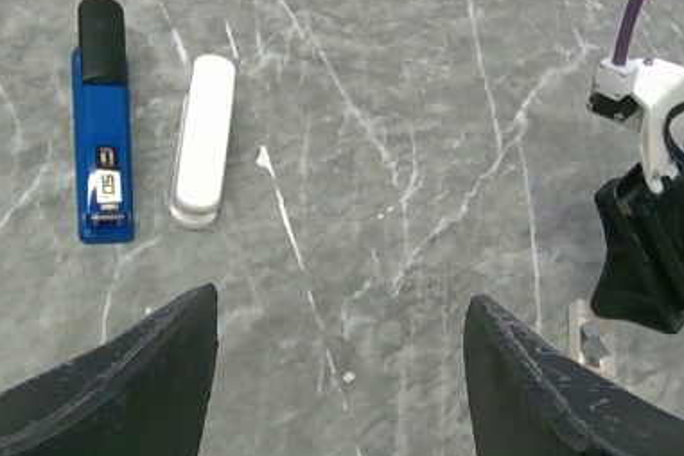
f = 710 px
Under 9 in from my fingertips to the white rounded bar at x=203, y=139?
no
